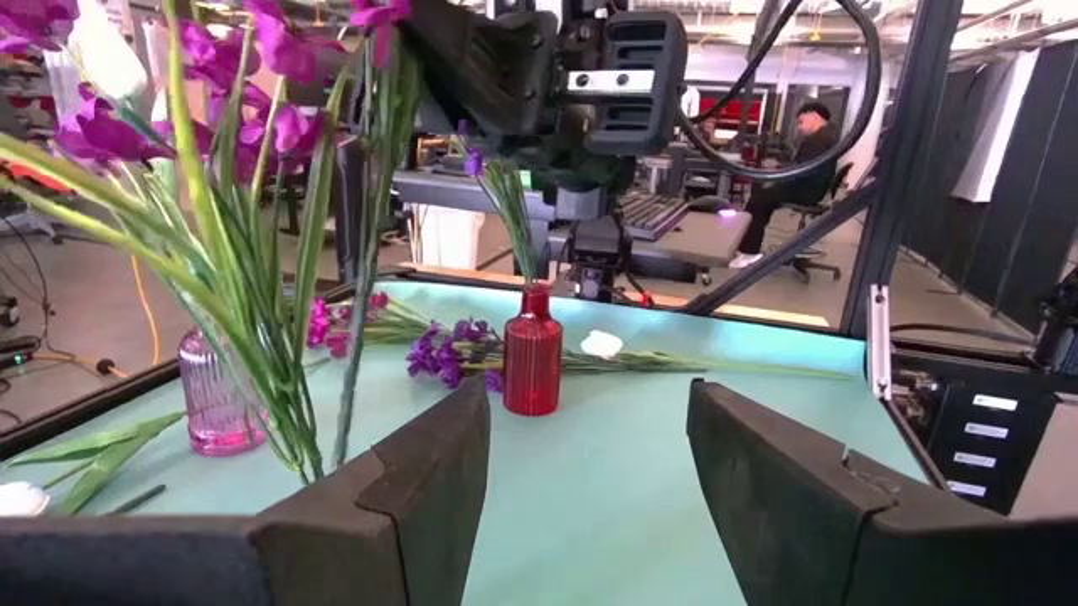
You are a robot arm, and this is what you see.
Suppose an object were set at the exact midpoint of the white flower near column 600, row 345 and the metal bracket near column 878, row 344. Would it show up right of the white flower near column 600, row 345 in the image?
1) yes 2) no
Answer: 1)
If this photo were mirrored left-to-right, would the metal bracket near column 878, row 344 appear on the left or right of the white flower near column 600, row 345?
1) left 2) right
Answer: 1)
